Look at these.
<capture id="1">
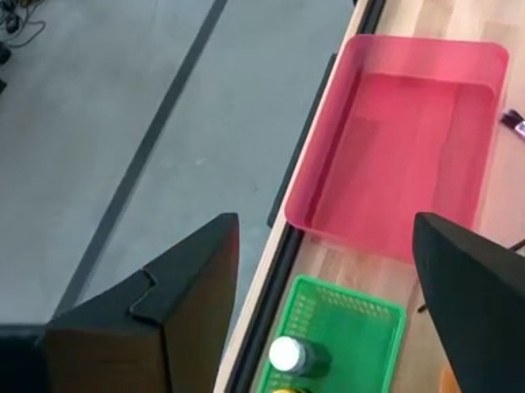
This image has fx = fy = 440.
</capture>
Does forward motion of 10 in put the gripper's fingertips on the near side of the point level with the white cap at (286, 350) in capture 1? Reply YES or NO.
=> NO
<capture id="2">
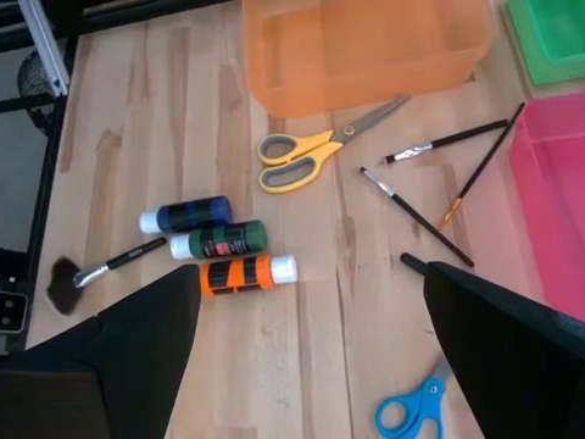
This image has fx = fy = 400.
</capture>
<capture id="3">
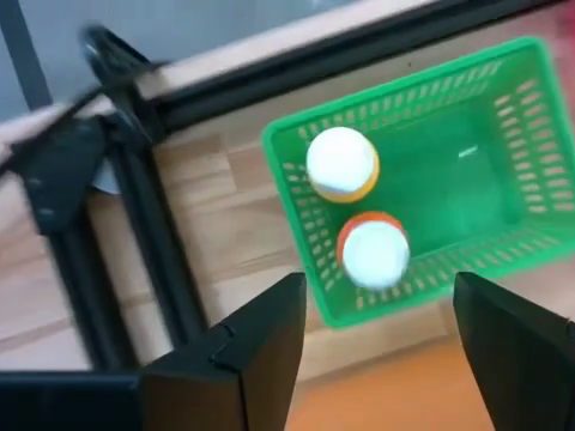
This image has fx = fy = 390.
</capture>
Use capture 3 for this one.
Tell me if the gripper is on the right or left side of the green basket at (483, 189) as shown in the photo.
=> left
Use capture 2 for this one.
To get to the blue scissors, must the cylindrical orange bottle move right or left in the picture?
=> right
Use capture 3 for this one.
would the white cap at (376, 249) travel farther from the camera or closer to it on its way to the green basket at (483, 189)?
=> farther
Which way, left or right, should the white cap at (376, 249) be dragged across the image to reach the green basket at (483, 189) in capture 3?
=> right
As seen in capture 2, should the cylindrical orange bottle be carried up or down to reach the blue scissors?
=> down
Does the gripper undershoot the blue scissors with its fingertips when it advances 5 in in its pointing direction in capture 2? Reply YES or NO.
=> YES
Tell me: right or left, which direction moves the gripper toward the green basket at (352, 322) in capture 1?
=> right
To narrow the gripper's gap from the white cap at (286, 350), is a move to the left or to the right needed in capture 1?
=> left
